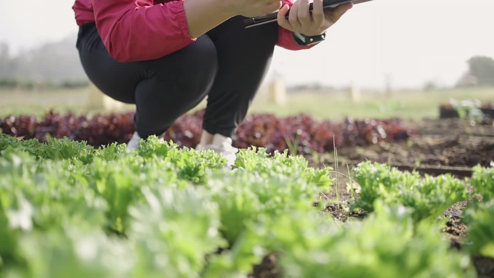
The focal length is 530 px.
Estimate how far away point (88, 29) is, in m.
1.579
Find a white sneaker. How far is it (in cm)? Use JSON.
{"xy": [222, 148], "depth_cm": 161.0}
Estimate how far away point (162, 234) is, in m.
0.788
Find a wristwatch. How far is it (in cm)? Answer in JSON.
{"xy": [308, 39], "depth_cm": 143.8}
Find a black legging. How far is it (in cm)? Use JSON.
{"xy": [186, 75], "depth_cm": 146.0}
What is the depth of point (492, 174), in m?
1.060
